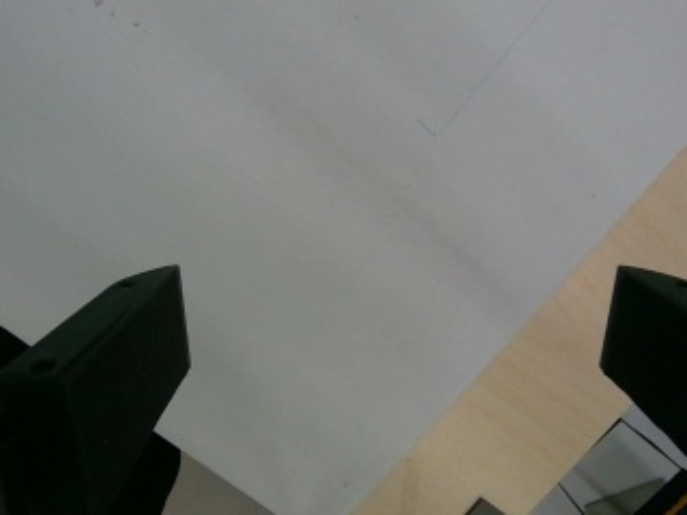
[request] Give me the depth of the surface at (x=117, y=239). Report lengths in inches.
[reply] About 11.0 inches from the camera.
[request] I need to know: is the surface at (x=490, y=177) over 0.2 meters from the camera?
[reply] yes
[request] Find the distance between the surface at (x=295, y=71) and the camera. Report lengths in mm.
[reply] The depth is 271 millimeters.
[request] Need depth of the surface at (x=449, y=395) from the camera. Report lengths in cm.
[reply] Close to 30.8 centimeters.
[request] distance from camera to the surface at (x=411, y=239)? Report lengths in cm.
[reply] Around 29.1 centimeters.
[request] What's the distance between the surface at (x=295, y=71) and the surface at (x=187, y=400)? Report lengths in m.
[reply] Best guess: 0.212 meters.
